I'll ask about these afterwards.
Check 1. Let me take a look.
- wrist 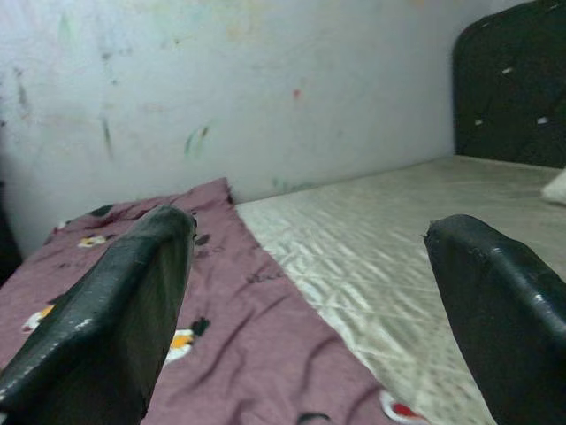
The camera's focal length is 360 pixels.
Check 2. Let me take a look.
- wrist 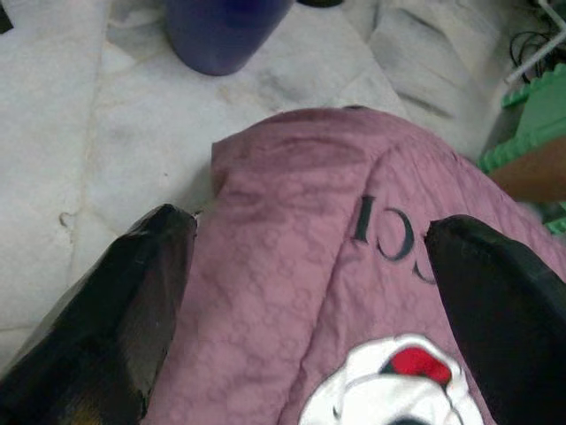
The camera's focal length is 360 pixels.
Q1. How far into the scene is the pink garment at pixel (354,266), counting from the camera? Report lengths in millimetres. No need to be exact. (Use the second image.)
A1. 273

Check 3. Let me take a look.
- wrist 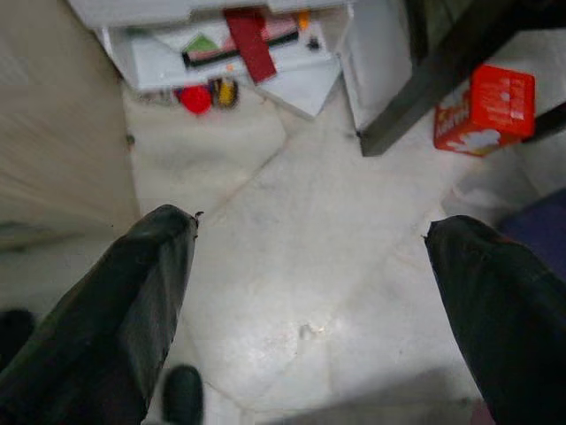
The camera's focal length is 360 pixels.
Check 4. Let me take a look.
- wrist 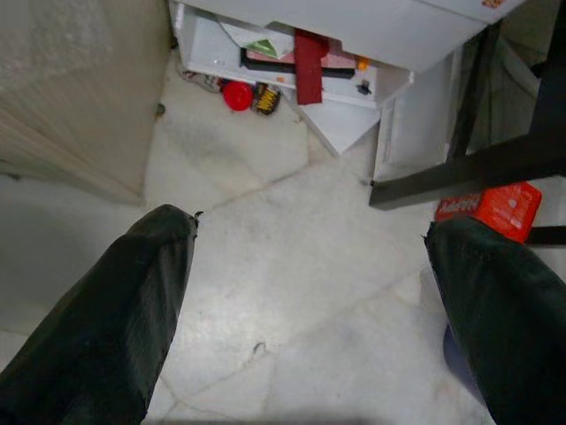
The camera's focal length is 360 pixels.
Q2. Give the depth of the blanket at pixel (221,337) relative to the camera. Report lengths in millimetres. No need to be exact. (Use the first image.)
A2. 595

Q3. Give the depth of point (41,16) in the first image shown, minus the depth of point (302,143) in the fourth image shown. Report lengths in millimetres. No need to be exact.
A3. 489

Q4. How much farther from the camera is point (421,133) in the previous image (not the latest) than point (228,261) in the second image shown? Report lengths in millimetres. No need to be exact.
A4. 471

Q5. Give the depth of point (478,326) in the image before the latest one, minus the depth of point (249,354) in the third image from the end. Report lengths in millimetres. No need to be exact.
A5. -159

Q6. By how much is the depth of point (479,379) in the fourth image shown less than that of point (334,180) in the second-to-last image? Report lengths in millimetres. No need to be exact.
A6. 613

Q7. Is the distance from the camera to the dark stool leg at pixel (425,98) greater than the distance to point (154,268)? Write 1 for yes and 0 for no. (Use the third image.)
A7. 1

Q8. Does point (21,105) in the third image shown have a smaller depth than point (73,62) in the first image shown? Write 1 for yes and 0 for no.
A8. 1

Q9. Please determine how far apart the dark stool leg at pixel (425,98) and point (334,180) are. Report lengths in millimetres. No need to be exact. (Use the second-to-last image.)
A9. 243

